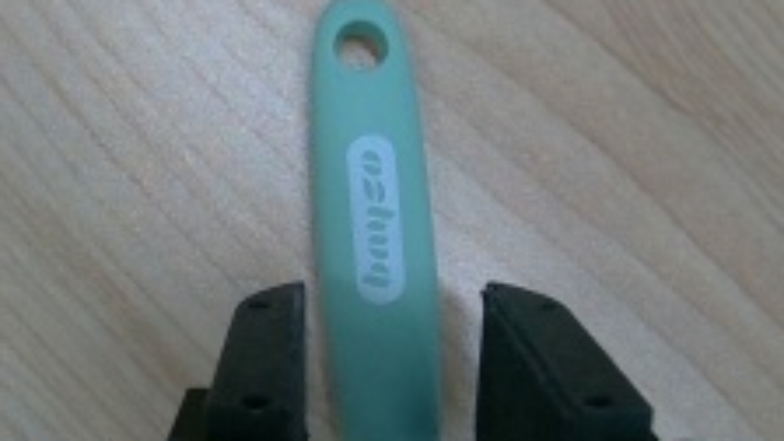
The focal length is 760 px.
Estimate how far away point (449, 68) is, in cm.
12.0
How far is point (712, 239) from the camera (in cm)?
12.3
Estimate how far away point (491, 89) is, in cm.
12.1
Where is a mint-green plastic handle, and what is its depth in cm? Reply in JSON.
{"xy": [372, 190], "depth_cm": 11.3}
